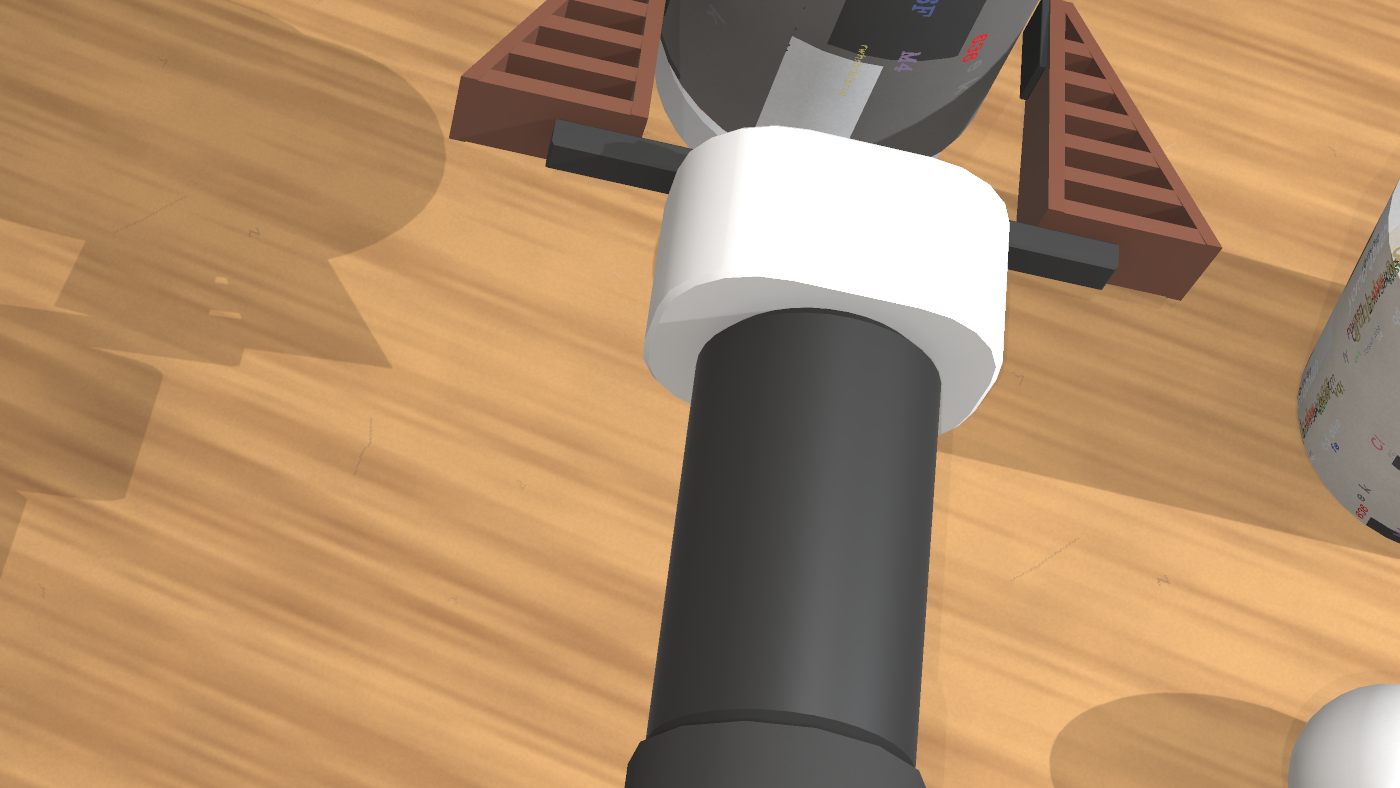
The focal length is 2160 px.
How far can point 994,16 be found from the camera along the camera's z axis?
409mm

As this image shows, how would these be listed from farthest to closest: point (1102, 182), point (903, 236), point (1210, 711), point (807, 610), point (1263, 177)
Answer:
1. point (1263, 177)
2. point (1210, 711)
3. point (1102, 182)
4. point (903, 236)
5. point (807, 610)

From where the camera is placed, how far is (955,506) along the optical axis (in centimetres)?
52.0

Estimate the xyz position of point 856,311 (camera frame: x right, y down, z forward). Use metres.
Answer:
(0.027, -0.014, 0.372)

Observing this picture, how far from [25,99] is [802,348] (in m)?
0.299

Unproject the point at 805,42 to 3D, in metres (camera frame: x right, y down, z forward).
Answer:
(0.020, -0.067, 0.413)

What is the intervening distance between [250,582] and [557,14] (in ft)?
0.572

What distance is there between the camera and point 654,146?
39.9 cm

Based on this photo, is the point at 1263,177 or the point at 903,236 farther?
the point at 1263,177

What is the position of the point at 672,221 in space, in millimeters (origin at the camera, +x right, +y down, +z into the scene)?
(-5, -31, 388)

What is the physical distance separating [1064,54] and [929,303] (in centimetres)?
8.5

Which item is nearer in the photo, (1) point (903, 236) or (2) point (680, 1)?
(1) point (903, 236)

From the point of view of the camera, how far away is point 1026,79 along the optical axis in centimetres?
43.4

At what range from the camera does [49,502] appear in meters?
0.519

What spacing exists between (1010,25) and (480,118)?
10.4 centimetres

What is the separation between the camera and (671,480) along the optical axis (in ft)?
1.716

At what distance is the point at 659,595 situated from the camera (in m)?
0.508

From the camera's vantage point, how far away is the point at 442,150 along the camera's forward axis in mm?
570

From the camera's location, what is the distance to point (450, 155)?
0.569 meters

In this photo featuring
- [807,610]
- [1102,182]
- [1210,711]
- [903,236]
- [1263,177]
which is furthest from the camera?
[1263,177]

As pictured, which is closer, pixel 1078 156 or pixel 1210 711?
pixel 1078 156

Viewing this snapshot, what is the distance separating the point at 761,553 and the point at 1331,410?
208mm

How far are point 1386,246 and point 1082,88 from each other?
83mm
